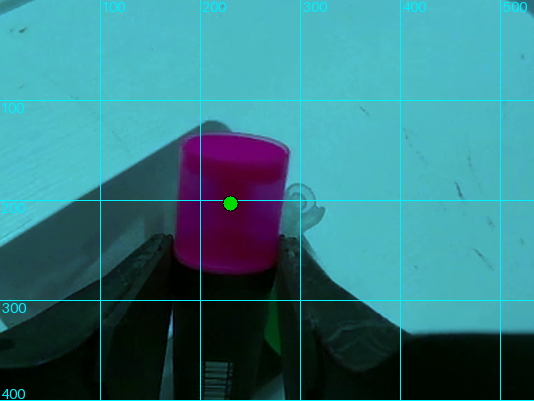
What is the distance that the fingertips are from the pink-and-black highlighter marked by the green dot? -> Approximately 3.0cm.
